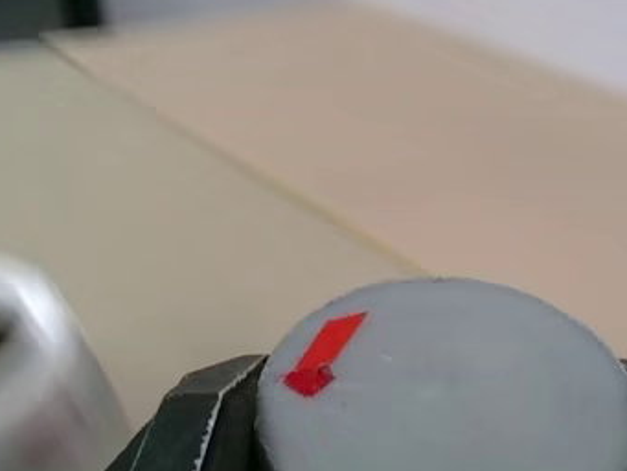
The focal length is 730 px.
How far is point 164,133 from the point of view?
0.565 meters

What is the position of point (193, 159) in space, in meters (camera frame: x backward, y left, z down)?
(-0.526, 0.082, -0.052)

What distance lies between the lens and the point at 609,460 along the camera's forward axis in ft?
0.248

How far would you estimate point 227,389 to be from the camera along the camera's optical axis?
0.276 ft

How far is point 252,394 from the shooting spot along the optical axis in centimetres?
9.2

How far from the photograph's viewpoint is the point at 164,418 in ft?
0.254

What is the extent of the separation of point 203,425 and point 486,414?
3.3 centimetres

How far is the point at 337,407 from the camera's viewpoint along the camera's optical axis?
0.086 m

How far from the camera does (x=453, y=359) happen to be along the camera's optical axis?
0.092 metres

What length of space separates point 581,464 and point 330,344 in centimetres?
3.6

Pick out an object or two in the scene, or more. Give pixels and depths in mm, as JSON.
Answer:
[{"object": "grey lid", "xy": [449, 424], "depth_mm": 82}]

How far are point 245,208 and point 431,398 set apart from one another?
1.258ft

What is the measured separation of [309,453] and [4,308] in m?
0.090

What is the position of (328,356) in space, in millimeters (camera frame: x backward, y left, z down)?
(-95, -2, 16)

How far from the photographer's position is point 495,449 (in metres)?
0.078
